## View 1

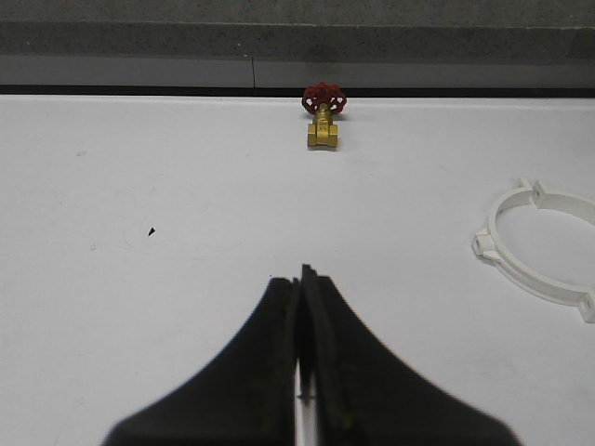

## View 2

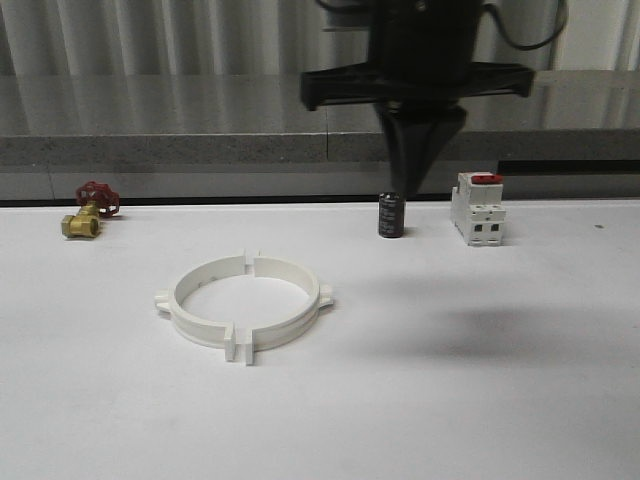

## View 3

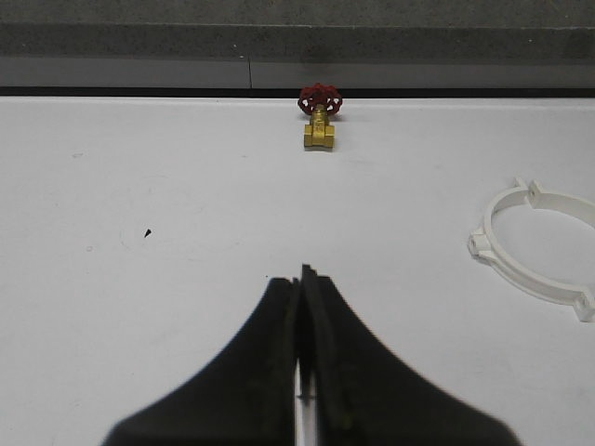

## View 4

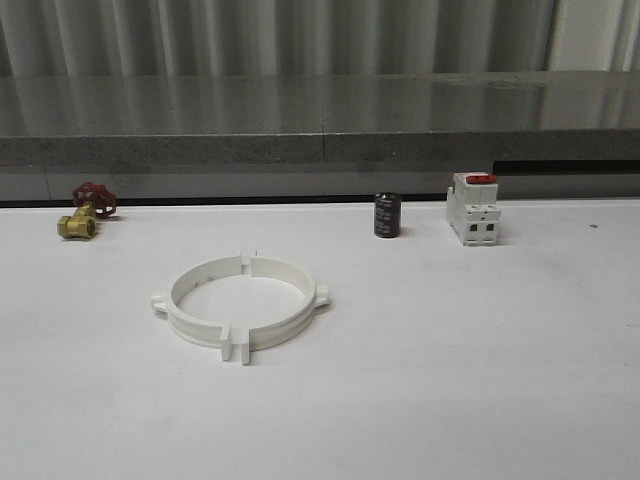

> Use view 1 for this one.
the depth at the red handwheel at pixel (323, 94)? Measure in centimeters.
Approximately 51.9 cm.
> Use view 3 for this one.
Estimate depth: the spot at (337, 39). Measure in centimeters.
Approximately 52.2 cm.
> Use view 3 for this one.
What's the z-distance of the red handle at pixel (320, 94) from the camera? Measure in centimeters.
Approximately 51.9 cm.
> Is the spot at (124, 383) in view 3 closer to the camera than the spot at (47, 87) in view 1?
Yes.
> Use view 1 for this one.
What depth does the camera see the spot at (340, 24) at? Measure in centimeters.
Approximately 51.0 cm.
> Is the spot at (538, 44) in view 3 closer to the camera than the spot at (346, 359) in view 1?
No.
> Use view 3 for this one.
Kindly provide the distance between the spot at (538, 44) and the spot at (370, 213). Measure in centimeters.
Approximately 28.8 cm.
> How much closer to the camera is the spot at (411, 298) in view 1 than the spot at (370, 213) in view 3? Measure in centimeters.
6.8 cm.
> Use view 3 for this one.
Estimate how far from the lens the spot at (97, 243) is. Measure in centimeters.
Approximately 41.7 cm.
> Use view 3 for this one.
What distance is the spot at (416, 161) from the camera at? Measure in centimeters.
Approximately 49.8 cm.
